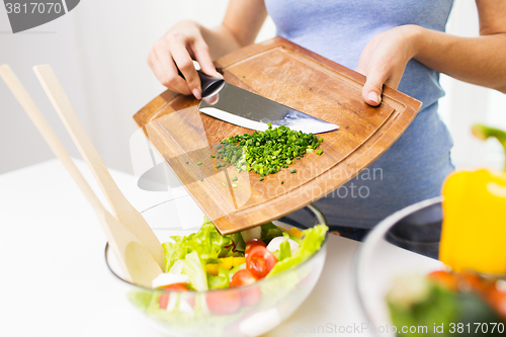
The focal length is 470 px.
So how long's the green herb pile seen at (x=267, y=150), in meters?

around 0.144 m

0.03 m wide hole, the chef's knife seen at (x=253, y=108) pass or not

nope

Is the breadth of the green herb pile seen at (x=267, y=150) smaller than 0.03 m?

nope

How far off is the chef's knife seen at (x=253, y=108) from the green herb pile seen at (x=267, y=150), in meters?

around 0.133 m

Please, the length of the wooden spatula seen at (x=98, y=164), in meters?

around 0.264 m

